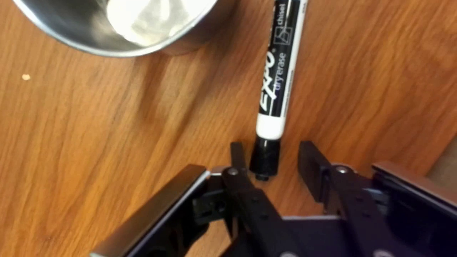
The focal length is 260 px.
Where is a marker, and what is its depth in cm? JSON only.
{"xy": [280, 60], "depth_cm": 14.6}
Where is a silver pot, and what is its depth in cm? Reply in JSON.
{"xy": [185, 30], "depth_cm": 9.5}
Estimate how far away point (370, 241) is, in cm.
7.4
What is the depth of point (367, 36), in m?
0.149
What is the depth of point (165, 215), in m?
0.094
